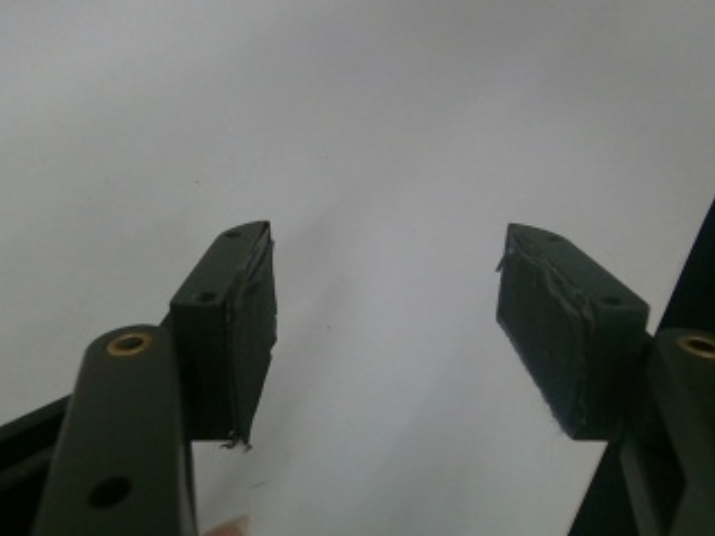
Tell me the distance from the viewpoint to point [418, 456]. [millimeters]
152 millimeters.
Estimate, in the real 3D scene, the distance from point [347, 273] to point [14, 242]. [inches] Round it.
4 inches.
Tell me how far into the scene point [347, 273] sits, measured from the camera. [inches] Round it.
7 inches.
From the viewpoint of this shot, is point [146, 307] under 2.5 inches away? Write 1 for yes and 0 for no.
0
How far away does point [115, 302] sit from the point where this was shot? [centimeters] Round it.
14 centimeters.
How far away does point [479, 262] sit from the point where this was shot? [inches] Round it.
7 inches.
